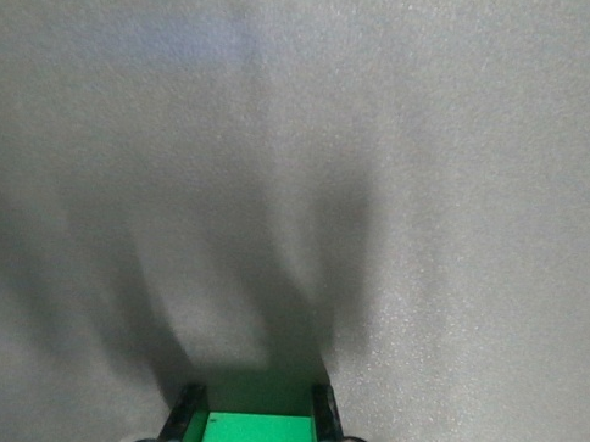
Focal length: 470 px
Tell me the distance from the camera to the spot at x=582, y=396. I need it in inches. 6.1
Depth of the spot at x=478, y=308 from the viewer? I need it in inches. 5.8
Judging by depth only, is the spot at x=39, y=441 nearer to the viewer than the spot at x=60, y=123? No
